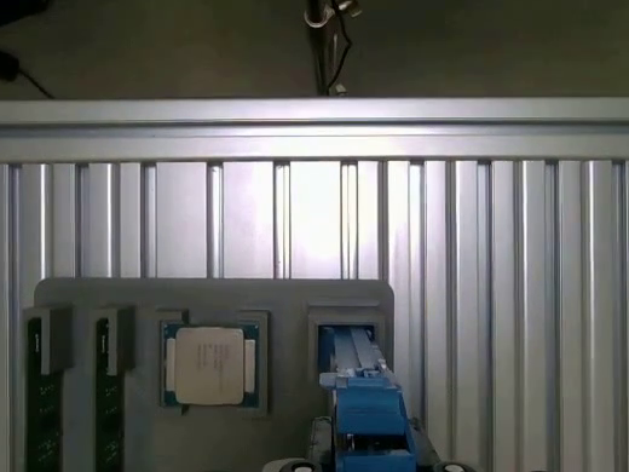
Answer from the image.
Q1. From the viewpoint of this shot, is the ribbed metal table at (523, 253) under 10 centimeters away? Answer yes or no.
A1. no

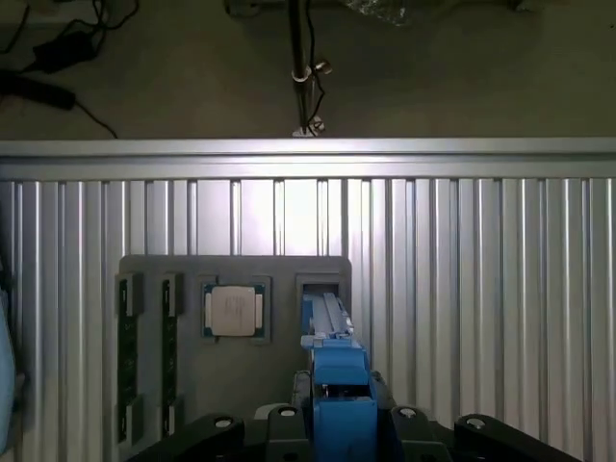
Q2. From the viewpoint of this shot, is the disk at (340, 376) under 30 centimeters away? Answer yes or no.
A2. yes

